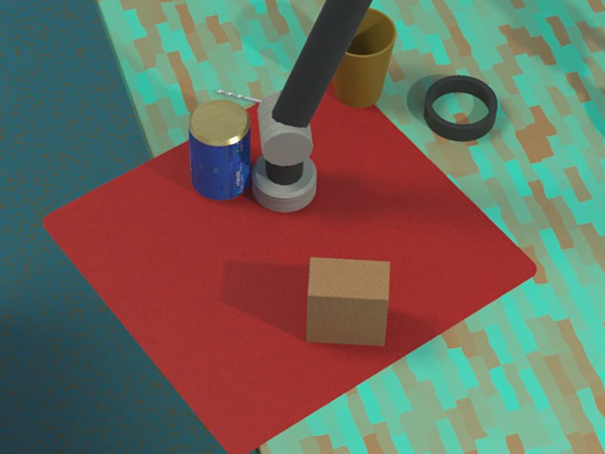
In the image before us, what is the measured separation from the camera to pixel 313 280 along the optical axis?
198.2 cm

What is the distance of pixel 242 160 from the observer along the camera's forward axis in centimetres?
212.2

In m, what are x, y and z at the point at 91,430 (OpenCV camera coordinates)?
(-0.338, 0.326, 2.845)

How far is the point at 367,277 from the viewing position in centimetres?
198.5

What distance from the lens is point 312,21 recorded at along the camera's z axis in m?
2.361

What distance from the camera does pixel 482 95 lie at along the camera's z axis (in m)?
2.271

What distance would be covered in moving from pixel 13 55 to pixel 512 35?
4.263ft

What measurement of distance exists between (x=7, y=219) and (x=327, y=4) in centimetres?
131.4

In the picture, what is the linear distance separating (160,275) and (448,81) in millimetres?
462

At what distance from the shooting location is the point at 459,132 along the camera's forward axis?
2220mm

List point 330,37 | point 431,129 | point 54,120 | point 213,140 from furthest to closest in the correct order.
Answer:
point 54,120 > point 431,129 > point 213,140 > point 330,37

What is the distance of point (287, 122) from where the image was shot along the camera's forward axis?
2.054m

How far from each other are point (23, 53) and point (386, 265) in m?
1.541

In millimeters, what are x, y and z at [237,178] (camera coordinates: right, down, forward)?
(-78, -59, 2141)

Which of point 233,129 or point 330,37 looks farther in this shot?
point 233,129

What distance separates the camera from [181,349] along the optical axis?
2.032 meters

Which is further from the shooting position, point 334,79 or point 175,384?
point 334,79

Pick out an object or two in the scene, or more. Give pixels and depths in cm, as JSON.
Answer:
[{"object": "can", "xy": [220, 149], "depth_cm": 208.8}]
